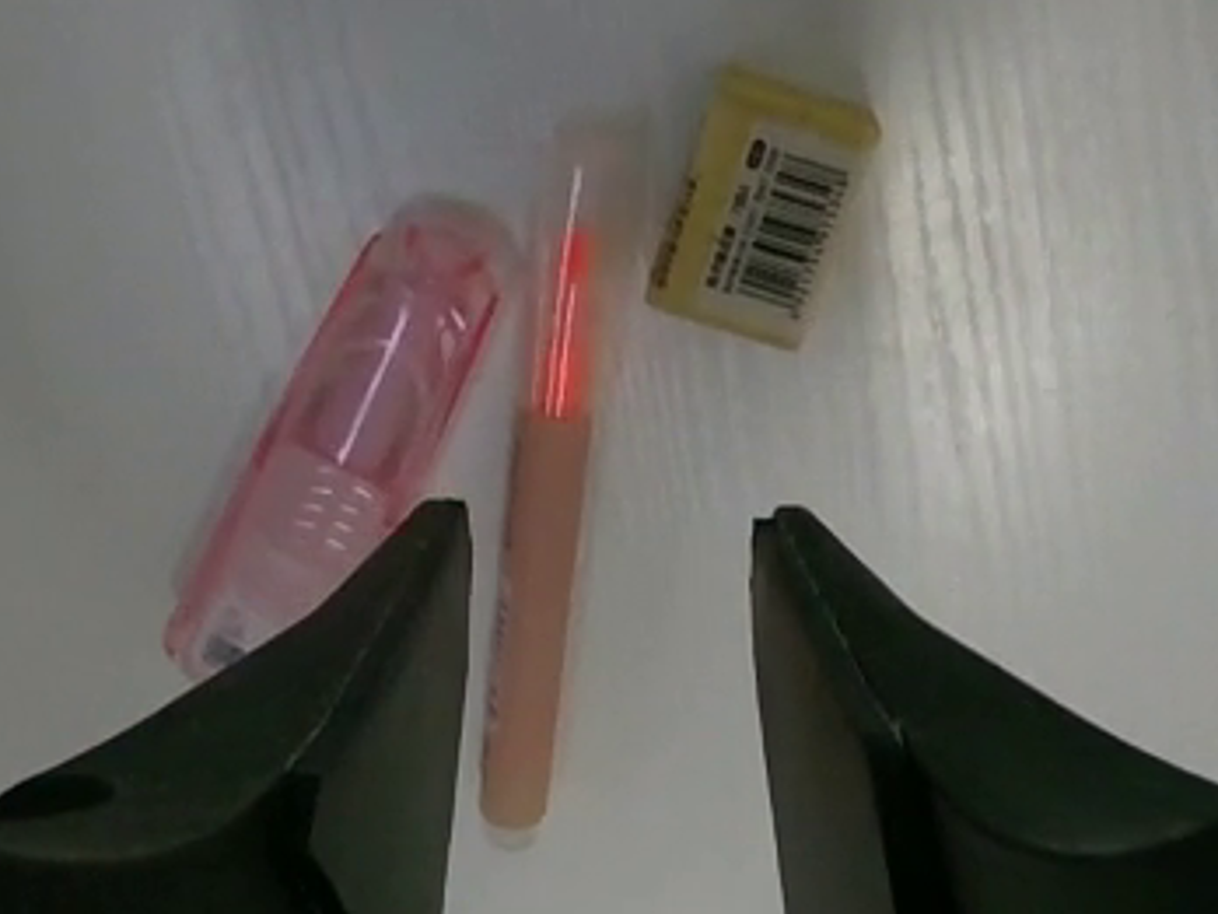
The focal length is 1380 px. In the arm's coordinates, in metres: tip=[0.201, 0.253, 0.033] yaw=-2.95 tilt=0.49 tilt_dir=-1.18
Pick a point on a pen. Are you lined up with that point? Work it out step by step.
Pen: at (589, 204)
Spot straight below the gripper: (650, 342)
Error right in the image ≈ -0.009 m
Error up in the image ≈ 0.020 m
Image right, in the arm's axes = (cos(yaw), sin(yaw)) = (cos(-2.95), sin(-2.95)) = (-0.982, -0.190)
Image up, in the arm's axes = (-sin(yaw), cos(yaw)) = (0.190, -0.982)
Move = error right × image right + error up × image up = -0.009 × (-0.982, -0.190) + 0.020 × (0.190, -0.982) = (0.013, -0.018) m
Target = tip + move = (0.201, 0.253) + (0.013, -0.018) = (0.214, 0.235) m
Distance to move = √(0.013² + (-0.018)²) = 0.022 m
Lined up (within 0.02 m)? 0.022 ≥ 0.02, so no
